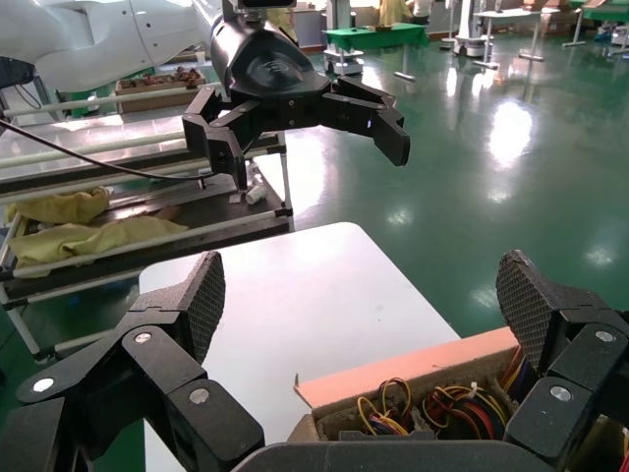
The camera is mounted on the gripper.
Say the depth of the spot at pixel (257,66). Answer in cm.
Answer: 33.5 cm or so.
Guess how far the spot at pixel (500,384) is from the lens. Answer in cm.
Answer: The camera is 43.7 cm from the spot at pixel (500,384).
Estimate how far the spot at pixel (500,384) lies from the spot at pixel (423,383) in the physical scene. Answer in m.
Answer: Straight line: 0.092 m.
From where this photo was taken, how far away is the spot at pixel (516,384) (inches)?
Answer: It's roughly 16.8 in from the lens.
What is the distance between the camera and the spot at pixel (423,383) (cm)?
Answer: 41.4 cm, roughly.
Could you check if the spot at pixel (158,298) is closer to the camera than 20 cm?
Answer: yes
